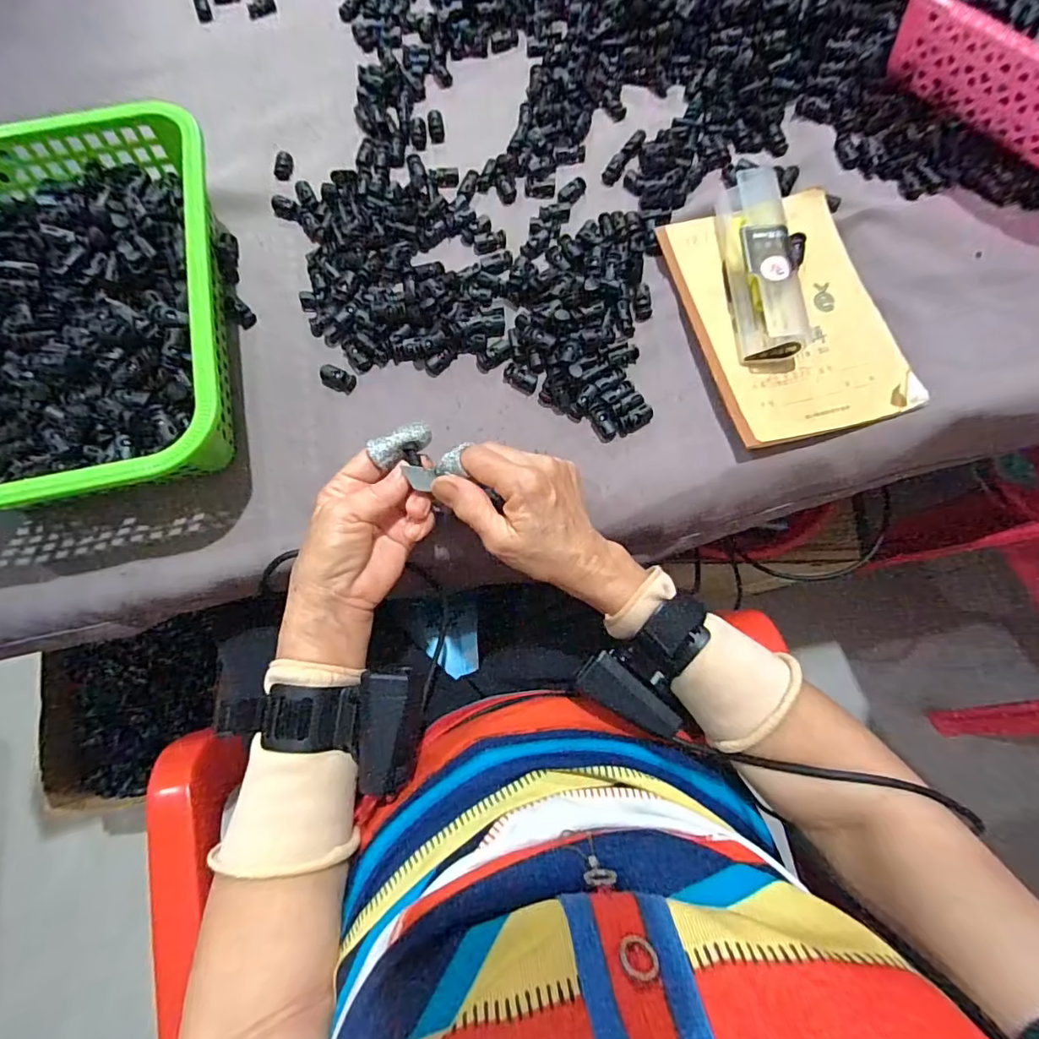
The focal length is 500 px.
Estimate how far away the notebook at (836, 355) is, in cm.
39.5
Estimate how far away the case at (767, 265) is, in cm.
39.3
